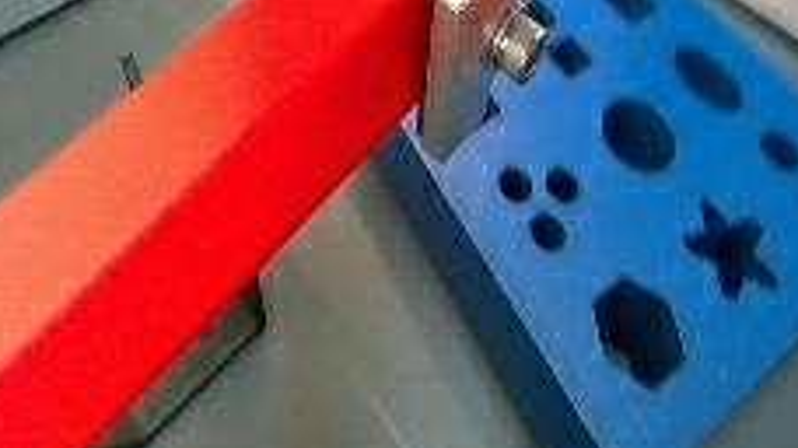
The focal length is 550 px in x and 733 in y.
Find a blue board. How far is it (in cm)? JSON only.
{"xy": [628, 236], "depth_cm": 28.7}
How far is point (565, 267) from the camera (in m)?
0.28
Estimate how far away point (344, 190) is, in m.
0.36
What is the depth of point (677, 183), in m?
0.30
